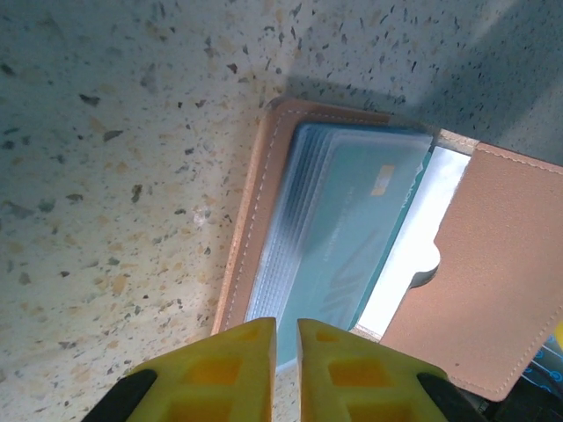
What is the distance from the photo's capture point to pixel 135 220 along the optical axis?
79 mm

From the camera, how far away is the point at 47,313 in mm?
75

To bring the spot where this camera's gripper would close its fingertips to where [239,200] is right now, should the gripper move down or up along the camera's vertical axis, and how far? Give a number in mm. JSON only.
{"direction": "up", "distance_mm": 37}

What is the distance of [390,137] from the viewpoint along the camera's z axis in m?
0.10

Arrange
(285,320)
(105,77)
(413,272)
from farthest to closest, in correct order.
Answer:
1. (413,272)
2. (285,320)
3. (105,77)

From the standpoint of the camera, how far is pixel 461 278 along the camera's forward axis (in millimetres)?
141

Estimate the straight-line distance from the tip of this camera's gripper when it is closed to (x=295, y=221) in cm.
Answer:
3.2

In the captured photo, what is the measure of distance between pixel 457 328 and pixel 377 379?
3.95 inches

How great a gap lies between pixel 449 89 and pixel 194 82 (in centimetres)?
12.0

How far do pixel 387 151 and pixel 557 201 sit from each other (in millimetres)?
71

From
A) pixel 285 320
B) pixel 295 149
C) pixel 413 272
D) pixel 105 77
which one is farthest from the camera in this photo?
pixel 413 272

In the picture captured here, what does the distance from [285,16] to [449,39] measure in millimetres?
83

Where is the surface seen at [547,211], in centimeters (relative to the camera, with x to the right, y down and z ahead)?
(9.8, 0.0, 12.5)

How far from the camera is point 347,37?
0.10m

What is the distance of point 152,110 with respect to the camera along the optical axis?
2.77 inches

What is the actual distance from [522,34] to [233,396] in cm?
20.9

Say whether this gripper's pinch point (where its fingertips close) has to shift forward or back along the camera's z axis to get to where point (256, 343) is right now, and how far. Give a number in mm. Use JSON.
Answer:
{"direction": "back", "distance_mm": 19}

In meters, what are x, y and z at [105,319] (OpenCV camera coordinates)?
(-0.045, 0.028, 0.086)

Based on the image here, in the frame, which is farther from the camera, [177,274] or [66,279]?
[177,274]

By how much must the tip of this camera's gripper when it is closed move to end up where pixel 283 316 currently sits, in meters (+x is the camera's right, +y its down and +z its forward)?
(-0.001, 0.002, 0.022)

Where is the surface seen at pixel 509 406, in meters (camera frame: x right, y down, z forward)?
(0.241, 0.207, 0.357)

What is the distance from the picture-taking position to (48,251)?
0.07m

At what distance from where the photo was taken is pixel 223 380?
0.233 ft

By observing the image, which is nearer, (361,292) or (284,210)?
(284,210)

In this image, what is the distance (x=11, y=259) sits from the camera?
66 mm

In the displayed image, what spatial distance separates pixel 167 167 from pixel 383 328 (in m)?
0.13

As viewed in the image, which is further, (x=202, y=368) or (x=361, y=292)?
(x=361, y=292)
